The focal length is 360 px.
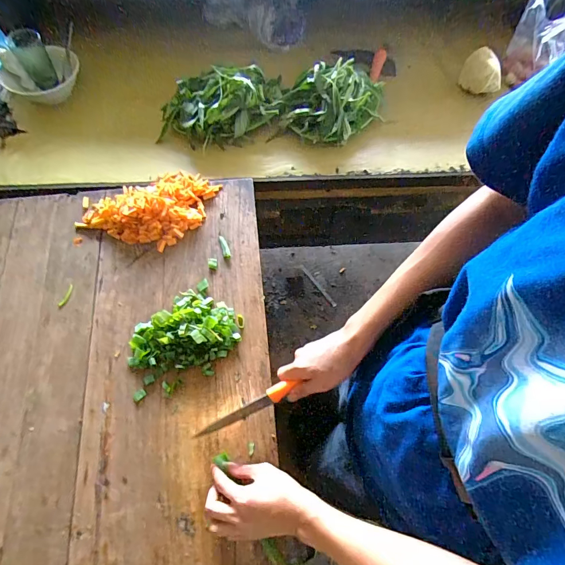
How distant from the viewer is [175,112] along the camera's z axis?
73.4 cm

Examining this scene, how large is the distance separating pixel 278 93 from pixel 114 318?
55.5 centimetres

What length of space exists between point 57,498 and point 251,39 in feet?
3.348

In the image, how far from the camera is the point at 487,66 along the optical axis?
79.9cm

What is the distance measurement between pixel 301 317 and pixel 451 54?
1.037 m

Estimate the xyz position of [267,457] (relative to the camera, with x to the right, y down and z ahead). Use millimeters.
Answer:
(-21, 244, 504)

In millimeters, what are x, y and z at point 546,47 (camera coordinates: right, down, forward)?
(574, -511, 785)

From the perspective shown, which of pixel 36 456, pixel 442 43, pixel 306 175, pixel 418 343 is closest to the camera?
pixel 418 343

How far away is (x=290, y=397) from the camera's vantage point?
49.0 centimetres

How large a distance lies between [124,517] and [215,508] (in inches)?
5.44

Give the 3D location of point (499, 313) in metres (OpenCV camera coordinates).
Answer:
(0.139, 0.020, 0.231)

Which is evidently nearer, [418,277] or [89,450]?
[418,277]

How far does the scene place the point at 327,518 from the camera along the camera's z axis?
0.399 meters

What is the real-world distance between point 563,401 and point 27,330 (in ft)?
2.255

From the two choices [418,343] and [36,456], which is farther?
[36,456]

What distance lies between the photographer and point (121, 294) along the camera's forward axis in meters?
0.601

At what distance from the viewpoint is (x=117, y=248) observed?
632 mm

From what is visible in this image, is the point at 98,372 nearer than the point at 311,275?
Yes

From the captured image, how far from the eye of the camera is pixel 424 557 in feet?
1.070

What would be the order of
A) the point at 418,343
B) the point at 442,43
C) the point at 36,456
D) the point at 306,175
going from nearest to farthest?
the point at 418,343
the point at 36,456
the point at 306,175
the point at 442,43

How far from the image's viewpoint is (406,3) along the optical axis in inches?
37.95

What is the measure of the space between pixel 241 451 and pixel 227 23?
3.016ft

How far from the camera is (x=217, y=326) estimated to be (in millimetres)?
558
